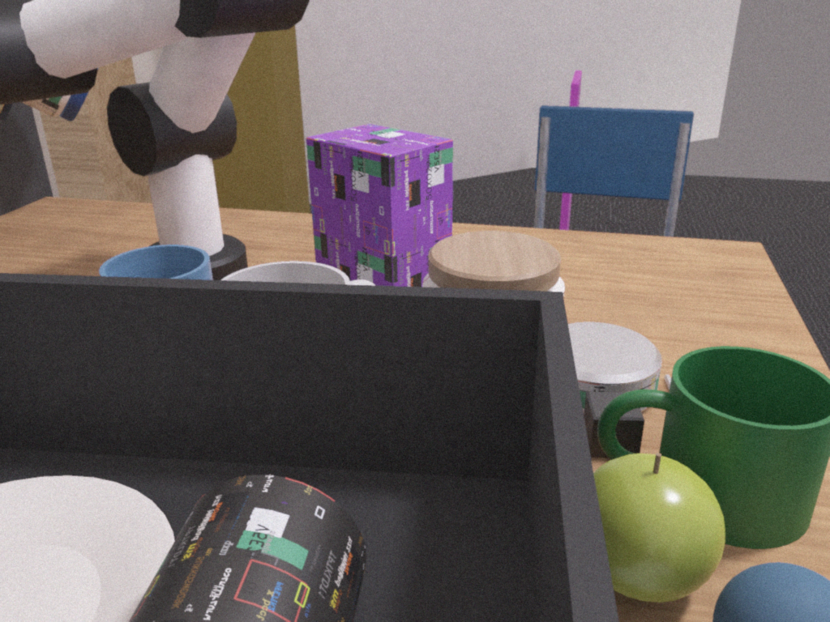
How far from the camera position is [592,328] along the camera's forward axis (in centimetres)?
52.9

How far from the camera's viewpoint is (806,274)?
121.51 inches

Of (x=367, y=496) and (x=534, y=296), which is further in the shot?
(x=367, y=496)

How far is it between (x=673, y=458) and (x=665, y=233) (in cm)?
184.9

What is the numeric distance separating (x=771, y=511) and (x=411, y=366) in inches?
7.82

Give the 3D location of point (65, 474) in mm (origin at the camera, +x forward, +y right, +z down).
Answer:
(435, -211, 98)

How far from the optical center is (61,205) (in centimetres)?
93.9

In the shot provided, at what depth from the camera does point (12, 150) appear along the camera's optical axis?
0.910 metres

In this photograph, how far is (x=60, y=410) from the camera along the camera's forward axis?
44.0 centimetres

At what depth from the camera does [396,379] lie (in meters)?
0.403

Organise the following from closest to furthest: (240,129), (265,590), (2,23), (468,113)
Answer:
(265,590), (2,23), (240,129), (468,113)

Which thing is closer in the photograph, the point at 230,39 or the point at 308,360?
the point at 308,360

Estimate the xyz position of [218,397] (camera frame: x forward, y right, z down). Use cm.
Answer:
(42.3, -11.5, 5.1)

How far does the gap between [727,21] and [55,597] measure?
5.721m

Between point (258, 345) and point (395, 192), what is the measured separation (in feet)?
0.493

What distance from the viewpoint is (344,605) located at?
0.915ft

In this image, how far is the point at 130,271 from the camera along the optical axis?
47.9 centimetres
